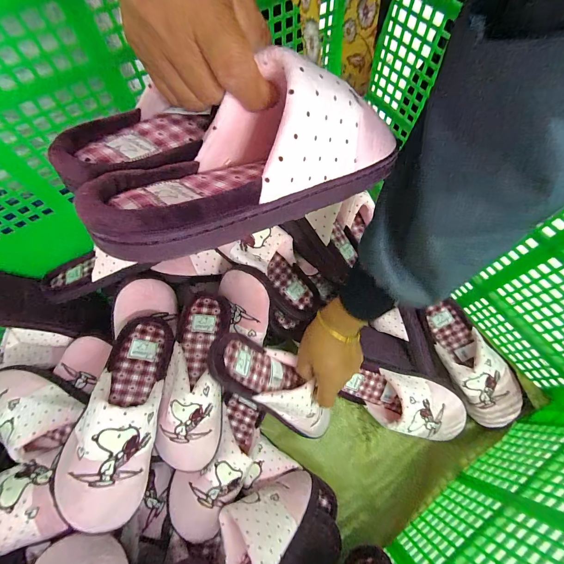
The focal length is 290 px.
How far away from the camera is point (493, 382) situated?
1.613ft

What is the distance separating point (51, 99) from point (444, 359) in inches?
26.20

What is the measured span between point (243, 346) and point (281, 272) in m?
0.132

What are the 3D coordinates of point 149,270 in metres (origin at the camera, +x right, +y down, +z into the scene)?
(-0.208, -0.018, 0.462)

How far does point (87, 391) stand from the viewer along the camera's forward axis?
0.455 m

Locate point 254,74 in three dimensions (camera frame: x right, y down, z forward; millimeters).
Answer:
(-16, -120, 170)

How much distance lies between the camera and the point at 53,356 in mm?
497

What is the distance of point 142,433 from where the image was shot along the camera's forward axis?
0.343 meters

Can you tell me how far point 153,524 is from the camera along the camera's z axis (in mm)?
460

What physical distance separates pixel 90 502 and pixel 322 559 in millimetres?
337

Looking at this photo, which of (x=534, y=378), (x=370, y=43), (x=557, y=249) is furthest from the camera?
(x=534, y=378)

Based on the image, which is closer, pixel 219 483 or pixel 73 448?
pixel 73 448

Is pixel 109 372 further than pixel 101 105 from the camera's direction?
Yes

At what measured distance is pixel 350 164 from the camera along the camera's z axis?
196 mm

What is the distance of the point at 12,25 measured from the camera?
0.817 feet

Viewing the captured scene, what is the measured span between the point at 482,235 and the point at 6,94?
0.435 metres

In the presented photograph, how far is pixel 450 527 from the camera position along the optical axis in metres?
0.414

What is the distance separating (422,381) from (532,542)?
0.220 meters

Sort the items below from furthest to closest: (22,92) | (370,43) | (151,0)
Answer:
1. (22,92)
2. (370,43)
3. (151,0)

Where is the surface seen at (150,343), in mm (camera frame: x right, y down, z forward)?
(-187, 87, 417)

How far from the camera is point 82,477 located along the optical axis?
31.3 cm

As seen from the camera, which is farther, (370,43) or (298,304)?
(298,304)

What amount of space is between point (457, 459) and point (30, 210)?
2.457 feet
